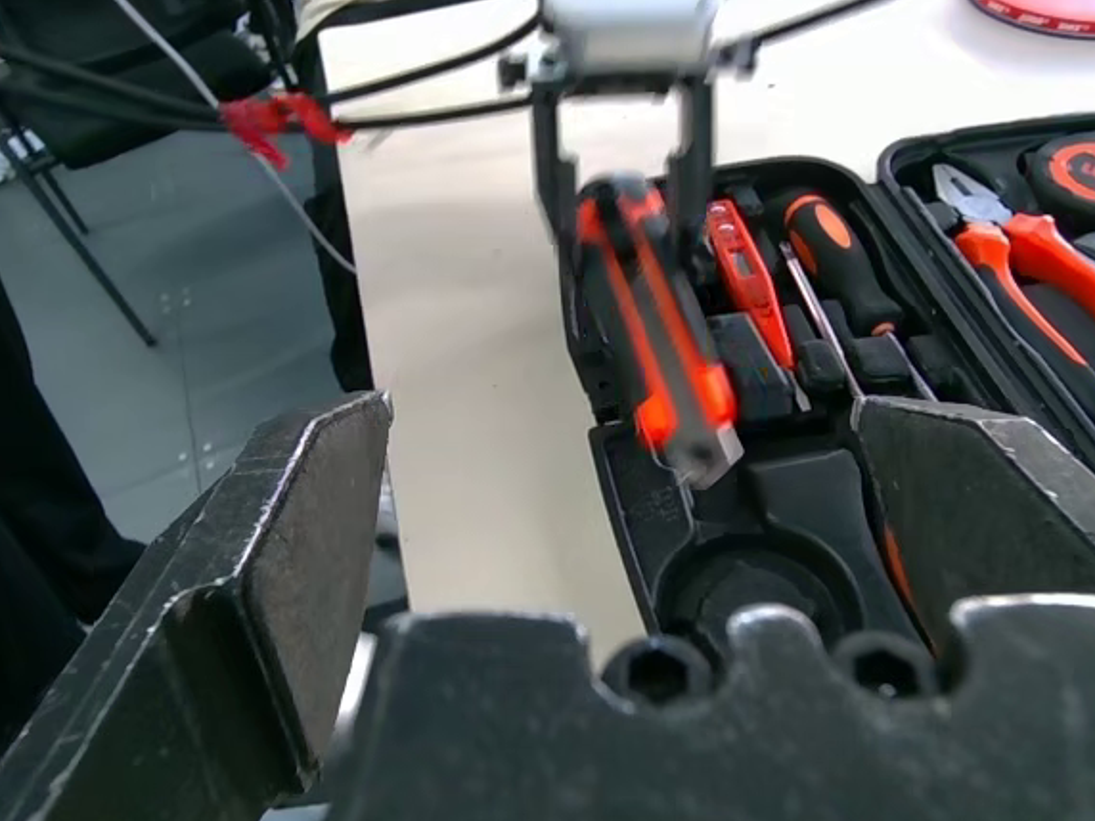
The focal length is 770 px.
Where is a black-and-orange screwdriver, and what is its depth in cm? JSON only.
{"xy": [833, 257], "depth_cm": 30.3}
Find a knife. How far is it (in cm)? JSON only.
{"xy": [661, 351], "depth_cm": 25.7}
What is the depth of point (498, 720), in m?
0.047
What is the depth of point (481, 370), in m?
0.298
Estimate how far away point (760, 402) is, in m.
0.258
